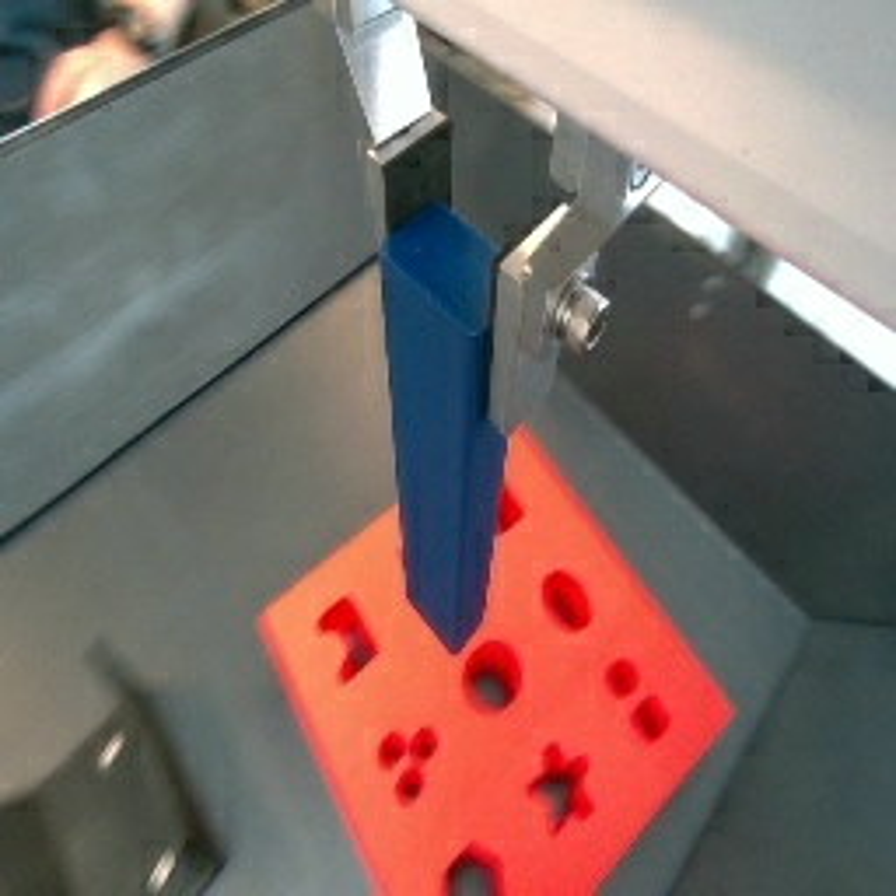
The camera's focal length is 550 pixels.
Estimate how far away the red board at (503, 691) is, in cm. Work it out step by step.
Actual size ≈ 23.2 cm
Opposite edges: (344, 809), (643, 589)
Apparent size = √((643 - 344)² + (809 - 589)²) = 371 px
Depth = focal length × actual size / apparent size = 550 × 23.2 / 371 = 34.4 cm
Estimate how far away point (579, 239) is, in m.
0.111
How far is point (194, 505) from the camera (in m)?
0.480
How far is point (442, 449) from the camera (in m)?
0.165
